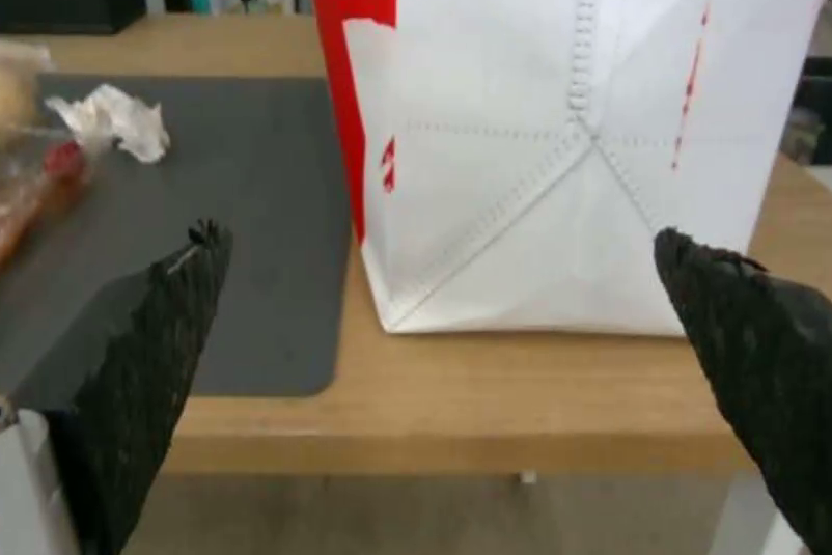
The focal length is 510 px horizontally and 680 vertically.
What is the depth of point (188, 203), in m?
0.403
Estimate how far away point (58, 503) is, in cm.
7.1
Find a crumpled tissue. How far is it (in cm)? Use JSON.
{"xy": [112, 119], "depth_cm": 43.8}
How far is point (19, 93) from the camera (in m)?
0.456
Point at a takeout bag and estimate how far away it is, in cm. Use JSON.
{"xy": [565, 106], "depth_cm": 24.5}
